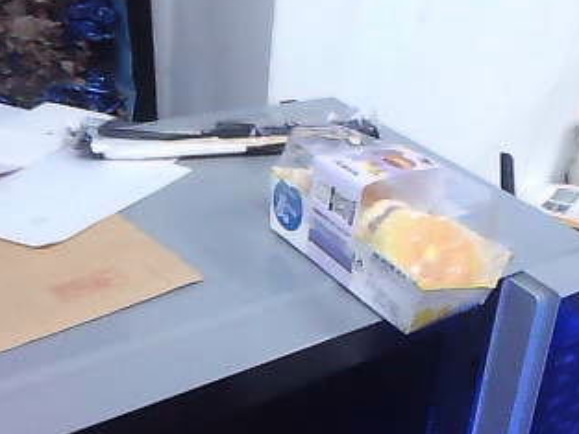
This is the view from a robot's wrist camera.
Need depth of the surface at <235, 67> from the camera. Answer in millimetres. 856
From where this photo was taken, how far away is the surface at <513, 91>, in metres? 1.056
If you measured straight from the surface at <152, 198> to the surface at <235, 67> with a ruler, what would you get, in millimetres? 367
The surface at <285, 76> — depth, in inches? 32.4
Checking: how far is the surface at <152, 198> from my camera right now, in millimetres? 518
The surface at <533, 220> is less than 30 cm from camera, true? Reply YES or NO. NO
